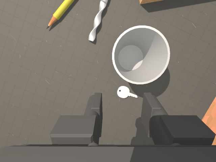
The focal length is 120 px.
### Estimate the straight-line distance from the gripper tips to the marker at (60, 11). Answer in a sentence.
The marker at (60, 11) sits 21.8 centimeters from the gripper's fingertips.

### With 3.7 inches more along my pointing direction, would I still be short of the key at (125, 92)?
yep

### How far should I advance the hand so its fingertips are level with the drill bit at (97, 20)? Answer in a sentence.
The gripper's remaining advance to be level with the drill bit at (97, 20) is 17.0 centimeters.

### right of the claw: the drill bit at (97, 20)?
nope

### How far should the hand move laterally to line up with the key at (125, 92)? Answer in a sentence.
Measured left/right from the fingertips, the key at (125, 92) sits 2.2 centimeters to the right.

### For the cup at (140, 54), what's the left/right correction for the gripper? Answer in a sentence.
To line the gripper up with the cup at (140, 54), it needs to move 5.2 centimeters to the right.

